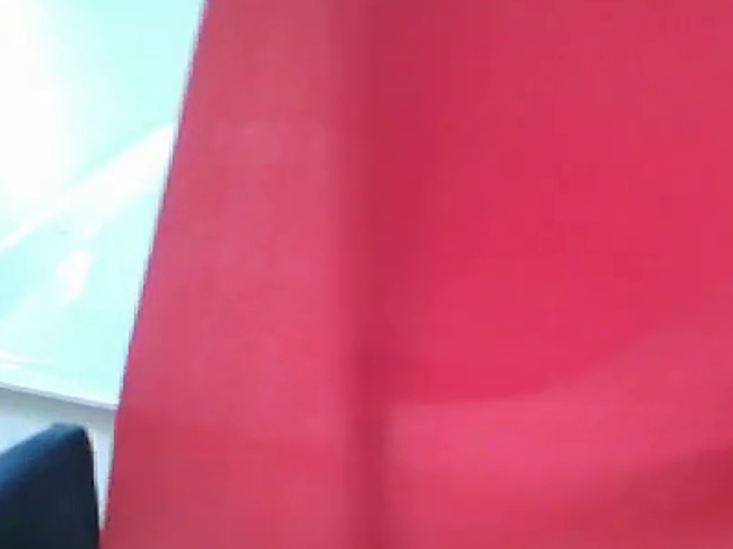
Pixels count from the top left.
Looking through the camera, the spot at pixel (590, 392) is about 11 centimetres away.
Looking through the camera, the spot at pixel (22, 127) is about 48 centimetres away.
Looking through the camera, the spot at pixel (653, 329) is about 11 centimetres away.
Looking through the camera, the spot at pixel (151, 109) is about 50 centimetres away.
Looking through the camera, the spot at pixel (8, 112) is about 50 centimetres away.
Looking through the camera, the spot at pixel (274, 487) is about 11 centimetres away.
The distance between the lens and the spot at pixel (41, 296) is 35 centimetres.
